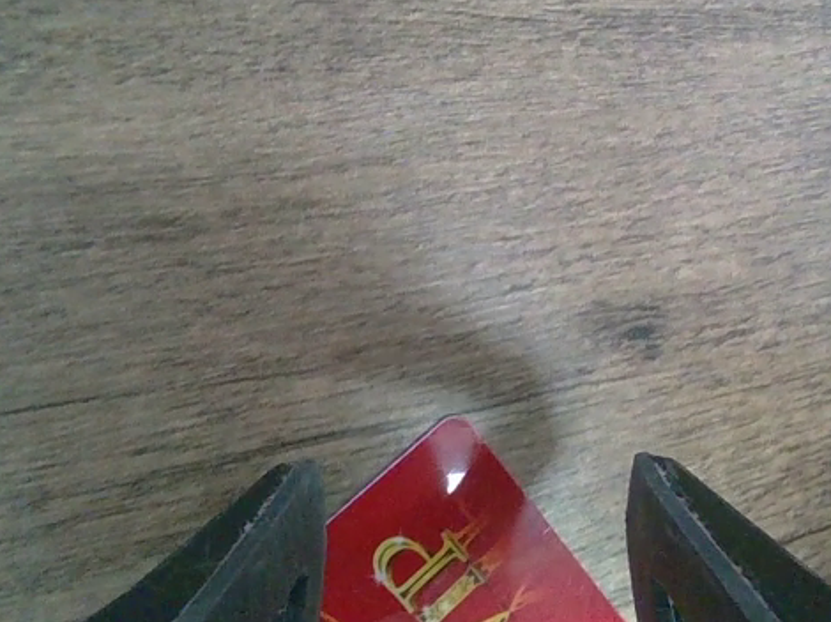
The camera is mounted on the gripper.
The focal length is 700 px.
Q1. gripper-frame offset to the red credit card seen at (451,575)?
A1. 0.4 centimeters left, 1.8 centimeters down, 0.3 centimeters forward

